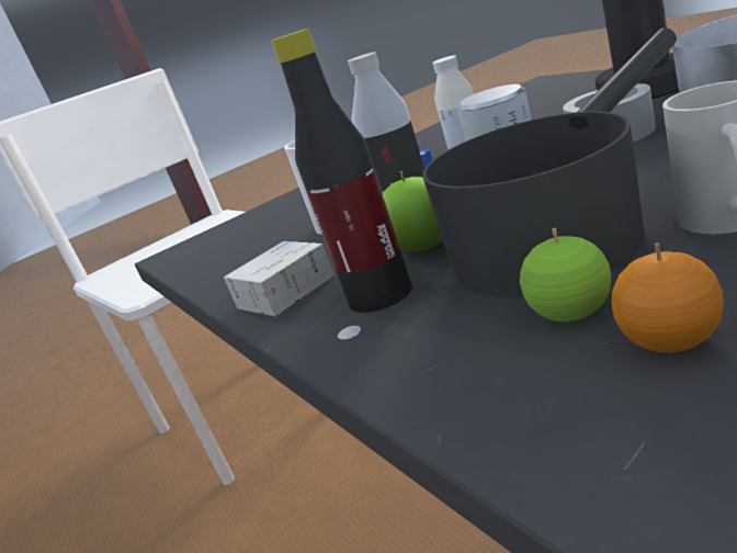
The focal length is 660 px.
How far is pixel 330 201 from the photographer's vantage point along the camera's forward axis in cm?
53.0

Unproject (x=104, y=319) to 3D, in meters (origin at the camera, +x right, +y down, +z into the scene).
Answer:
(-0.644, 0.106, 1.646)

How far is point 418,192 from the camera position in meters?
0.619

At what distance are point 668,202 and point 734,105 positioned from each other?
0.445 feet

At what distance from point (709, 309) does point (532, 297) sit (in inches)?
4.52

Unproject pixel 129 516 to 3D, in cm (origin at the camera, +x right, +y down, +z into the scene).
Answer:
(-52.8, 53.2, 149.1)

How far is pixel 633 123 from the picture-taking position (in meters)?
0.749

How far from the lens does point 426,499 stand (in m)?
1.232

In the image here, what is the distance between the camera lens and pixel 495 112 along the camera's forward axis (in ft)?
2.183

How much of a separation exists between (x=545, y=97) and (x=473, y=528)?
753mm

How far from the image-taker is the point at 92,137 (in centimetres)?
159.1

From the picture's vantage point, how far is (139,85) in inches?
64.61

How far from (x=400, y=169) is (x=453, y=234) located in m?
0.184

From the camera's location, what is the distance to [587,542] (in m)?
0.287

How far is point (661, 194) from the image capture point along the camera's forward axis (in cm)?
59.6

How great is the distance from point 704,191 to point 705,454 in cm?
25.2

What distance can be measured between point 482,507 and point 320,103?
12.75 inches

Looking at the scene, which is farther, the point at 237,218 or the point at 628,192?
the point at 237,218

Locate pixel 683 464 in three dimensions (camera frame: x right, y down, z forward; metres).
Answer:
(0.151, 0.090, 0.308)
